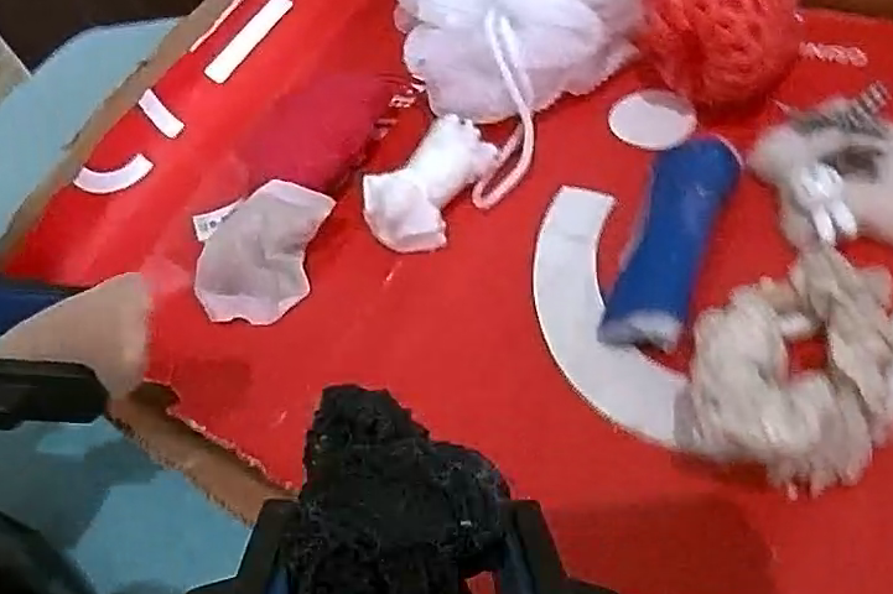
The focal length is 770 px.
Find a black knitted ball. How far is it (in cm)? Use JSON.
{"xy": [392, 536], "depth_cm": 9.5}
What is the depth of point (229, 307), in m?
0.283
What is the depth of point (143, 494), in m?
0.260
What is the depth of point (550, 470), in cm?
19.7
